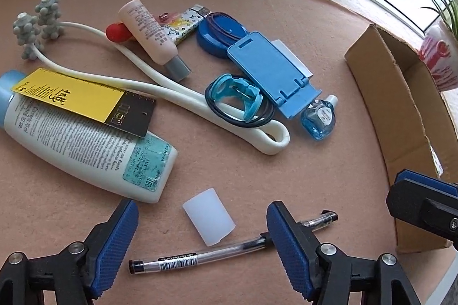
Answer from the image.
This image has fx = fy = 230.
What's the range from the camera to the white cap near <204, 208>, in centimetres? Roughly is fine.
Around 13 centimetres.
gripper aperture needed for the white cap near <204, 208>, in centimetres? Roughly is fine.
I'd put it at 2 centimetres.
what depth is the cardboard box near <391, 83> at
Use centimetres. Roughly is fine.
17 centimetres, roughly.
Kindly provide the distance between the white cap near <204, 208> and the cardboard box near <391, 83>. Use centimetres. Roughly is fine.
About 22 centimetres, straight-line.
